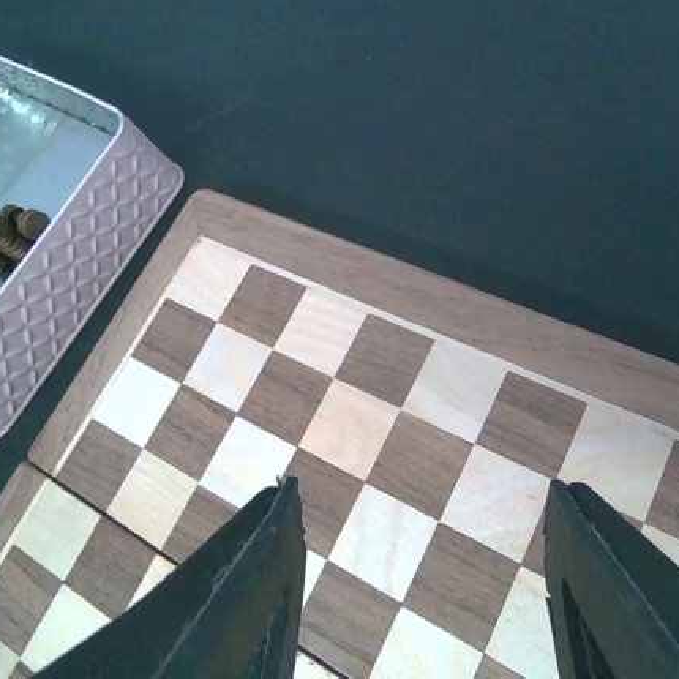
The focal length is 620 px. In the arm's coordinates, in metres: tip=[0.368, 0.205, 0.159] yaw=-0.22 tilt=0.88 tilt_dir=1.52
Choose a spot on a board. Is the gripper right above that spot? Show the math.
Board: pixel (273, 348)
Where the gripper would land: (496, 545)
Gap right in the picture ≈ -0.087 m
Gap up in the picture ≈ 0.076 m
Picture right, in the arm's axes = (cos(yaw), sin(yaw)) = (cos(-0.22), sin(-0.22)) = (0.976, -0.218)
Picture up, in the arm's axes = (-sin(yaw), cos(yaw)) = (0.218, 0.976)
Move = gap right * picture right + gap up * picture up = -0.087 * (0.976, -0.218) + 0.076 * (0.218, 0.976) = (-0.068, 0.093) m
Goal = tip + move = (0.368, 0.205) + (-0.068, 0.093) = (0.300, 0.298) m
Length of the move = sqrt((-0.068)^2 + 0.093^2) = 0.115 m
Lined up (within 0.02 m)? 0.115 >= 0.02, so no
